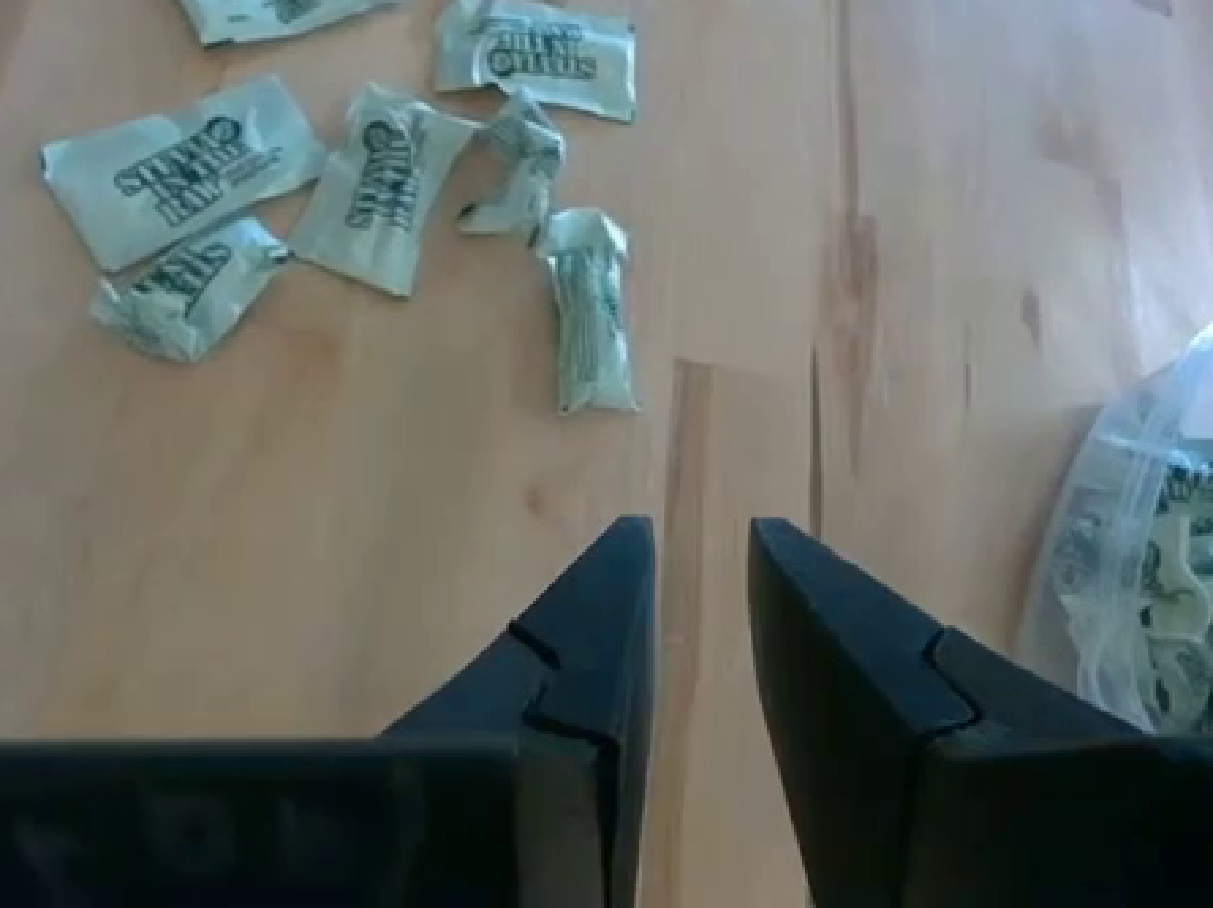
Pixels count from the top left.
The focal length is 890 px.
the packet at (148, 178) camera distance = 0.213m
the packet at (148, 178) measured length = 0.060m
